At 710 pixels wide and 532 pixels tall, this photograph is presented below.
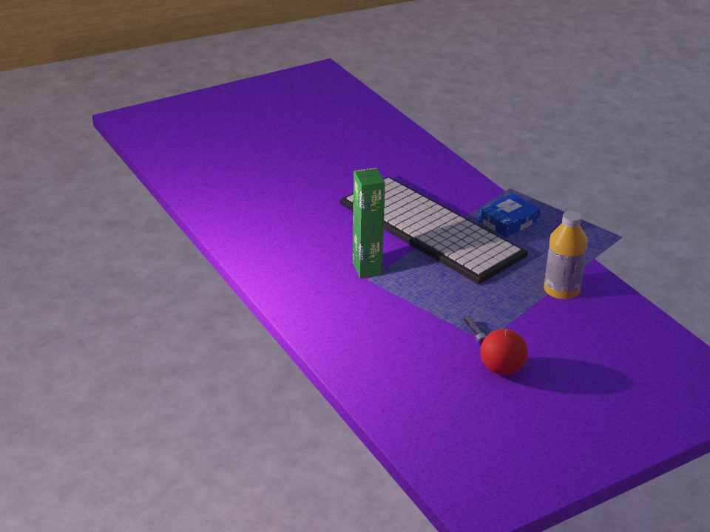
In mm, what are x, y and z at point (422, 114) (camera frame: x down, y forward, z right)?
(-554, 4338, 247)

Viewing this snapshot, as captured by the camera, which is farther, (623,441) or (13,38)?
(13,38)

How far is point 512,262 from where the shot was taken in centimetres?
211.5

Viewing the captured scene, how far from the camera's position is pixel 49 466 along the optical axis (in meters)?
2.84

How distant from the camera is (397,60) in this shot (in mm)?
4706

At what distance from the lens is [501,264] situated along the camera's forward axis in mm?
2099

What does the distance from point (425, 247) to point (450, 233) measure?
0.214 feet

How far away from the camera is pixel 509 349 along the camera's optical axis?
1832 mm

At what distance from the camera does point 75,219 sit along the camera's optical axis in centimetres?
373.2

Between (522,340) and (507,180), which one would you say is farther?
(507,180)

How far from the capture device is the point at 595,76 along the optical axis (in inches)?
181.54

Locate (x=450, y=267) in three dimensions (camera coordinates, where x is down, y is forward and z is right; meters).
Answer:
(0.003, 2.109, 0.170)

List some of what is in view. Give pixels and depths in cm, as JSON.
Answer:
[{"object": "bottle", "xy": [566, 258], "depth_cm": 199.3}, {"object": "box", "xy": [368, 222], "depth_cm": 202.1}]

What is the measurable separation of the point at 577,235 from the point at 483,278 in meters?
0.19

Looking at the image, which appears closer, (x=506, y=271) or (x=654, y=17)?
(x=506, y=271)

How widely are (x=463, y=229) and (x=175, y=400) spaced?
1.15 meters

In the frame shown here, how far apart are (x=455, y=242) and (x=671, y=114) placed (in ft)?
8.08

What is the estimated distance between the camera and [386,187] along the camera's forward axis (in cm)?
230.6
